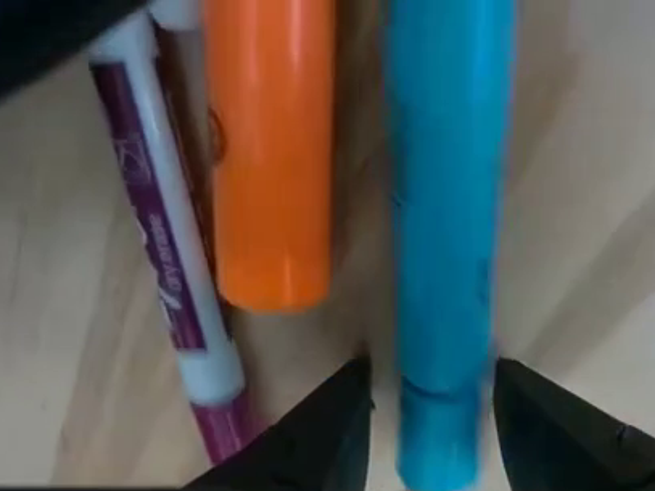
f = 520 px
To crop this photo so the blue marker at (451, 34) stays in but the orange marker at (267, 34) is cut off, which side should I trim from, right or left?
left
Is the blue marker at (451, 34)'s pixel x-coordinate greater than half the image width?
yes
